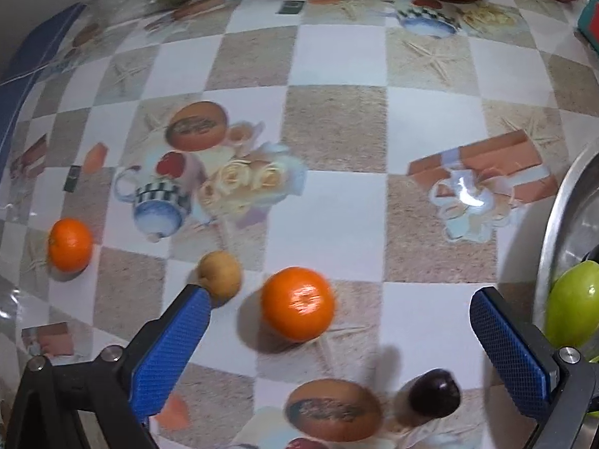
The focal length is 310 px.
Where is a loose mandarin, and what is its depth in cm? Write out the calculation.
Pixel: (297, 303)
Edge pixels: (260, 305), (336, 305)
Apparent span = 336 − 260 = 76 px
True span ≈ 3.5 cm
Distance from the camera = focal length × true span ÷ apparent span = 310 × 3.5 ÷ 76 = 14.3 cm
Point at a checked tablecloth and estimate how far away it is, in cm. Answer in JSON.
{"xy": [332, 121], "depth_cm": 19.2}
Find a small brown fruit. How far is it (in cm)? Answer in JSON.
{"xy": [220, 274], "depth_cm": 14.9}
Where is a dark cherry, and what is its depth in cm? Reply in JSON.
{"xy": [434, 393], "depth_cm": 12.4}
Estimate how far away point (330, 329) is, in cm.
15.6
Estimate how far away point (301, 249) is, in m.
0.171
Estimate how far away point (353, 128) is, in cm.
18.9
